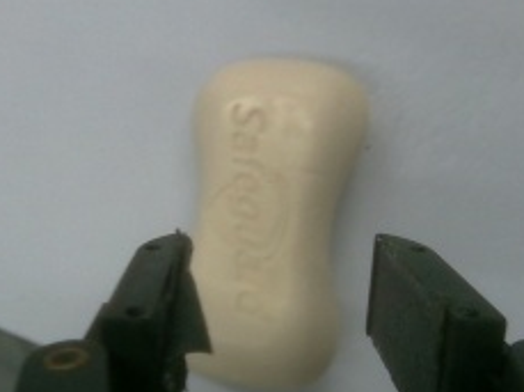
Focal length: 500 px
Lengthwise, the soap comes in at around 101 mm.
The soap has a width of 42 mm.
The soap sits 146 mm from the camera.
